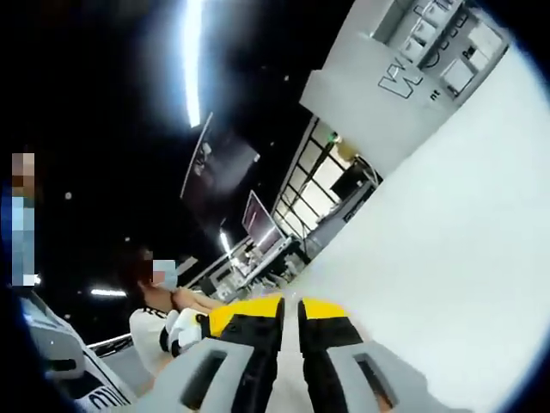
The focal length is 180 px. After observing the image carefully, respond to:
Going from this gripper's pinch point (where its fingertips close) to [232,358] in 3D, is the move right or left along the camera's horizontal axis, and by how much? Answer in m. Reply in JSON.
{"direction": "left", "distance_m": 0.031}

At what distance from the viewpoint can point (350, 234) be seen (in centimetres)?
59.8

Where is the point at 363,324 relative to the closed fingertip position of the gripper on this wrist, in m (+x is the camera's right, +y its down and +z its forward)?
(0.071, 0.061, 0.026)

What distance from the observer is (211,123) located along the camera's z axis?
0.69m

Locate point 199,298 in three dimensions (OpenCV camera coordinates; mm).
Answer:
(-311, 299, 553)

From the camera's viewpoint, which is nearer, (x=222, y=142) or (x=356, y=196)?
(x=222, y=142)

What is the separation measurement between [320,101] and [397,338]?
3.26 metres

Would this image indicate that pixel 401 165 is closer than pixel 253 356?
No

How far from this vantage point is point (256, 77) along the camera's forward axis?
1982 millimetres

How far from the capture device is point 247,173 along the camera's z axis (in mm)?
700

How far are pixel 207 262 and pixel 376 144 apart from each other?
5888mm

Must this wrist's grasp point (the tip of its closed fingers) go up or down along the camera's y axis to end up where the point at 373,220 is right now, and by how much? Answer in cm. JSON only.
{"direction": "up", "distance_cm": 3.9}

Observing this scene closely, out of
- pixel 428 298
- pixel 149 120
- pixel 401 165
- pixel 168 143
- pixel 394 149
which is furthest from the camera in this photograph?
pixel 394 149

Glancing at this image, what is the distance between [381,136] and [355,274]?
2701 mm

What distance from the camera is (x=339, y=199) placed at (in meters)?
4.04

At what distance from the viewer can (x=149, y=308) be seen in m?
0.40

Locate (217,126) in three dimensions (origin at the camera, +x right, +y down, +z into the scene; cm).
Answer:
(-29.7, -38.2, 68.3)

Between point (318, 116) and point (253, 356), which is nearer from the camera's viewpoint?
point (253, 356)

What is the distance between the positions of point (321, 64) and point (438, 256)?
132.45 inches

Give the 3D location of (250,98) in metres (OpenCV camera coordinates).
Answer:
(-0.530, -1.721, 2.255)

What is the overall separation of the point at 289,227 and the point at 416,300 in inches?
250.96

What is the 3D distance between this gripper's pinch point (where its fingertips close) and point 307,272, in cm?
53.1

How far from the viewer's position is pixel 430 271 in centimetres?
13.1

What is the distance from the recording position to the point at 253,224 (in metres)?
0.89

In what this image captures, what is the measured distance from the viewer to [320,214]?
17.128 ft

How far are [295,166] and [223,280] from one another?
4307mm

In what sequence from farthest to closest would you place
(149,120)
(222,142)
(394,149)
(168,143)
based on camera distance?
(394,149), (168,143), (149,120), (222,142)
